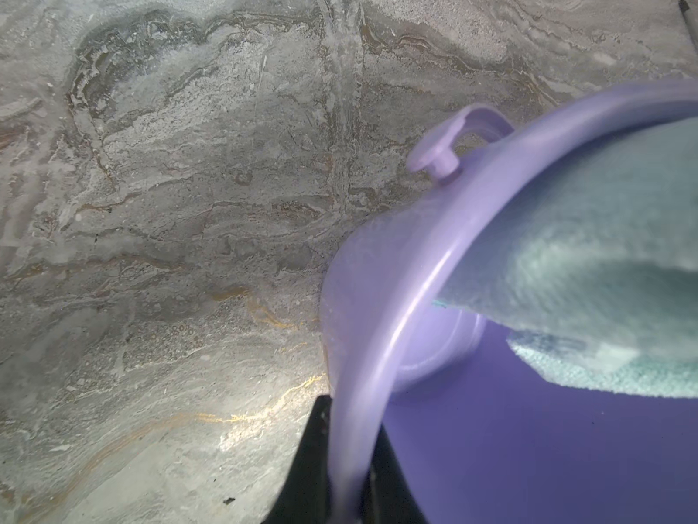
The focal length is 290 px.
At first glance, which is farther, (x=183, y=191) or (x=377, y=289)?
(x=183, y=191)

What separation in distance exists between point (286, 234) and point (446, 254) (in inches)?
7.34

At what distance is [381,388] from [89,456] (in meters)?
0.257

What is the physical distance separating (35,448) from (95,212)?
0.155m

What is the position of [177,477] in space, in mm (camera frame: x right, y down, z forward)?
(-124, 146, 219)

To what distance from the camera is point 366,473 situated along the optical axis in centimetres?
6.9

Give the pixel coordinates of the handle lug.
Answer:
[438, 158]

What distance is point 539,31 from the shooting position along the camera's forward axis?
297 mm

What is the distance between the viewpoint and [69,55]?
0.201m

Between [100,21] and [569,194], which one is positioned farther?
[100,21]

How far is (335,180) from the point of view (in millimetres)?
244

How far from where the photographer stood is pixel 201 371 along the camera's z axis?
22.2cm

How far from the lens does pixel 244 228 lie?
0.226 meters

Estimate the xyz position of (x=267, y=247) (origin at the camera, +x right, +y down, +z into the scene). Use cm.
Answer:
(-6.4, -1.1, 23.0)

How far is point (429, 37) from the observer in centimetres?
26.6

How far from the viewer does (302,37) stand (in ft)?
0.779

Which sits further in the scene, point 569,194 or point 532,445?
point 532,445

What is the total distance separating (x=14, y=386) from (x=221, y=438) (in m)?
0.141
